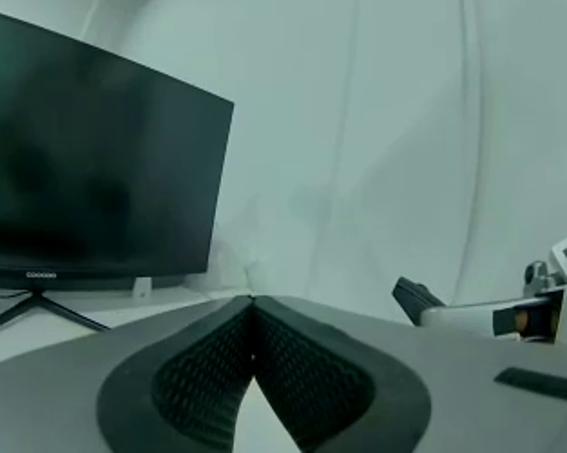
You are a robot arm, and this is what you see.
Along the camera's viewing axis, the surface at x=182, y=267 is 50.4 cm out.
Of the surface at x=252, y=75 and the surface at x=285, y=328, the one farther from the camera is the surface at x=252, y=75.
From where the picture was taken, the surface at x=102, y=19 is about 191.8 cm away.
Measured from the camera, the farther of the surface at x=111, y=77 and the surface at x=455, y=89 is the surface at x=455, y=89.
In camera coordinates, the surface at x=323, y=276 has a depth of 65.9 cm.
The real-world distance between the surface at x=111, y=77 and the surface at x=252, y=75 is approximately 66.2 cm.
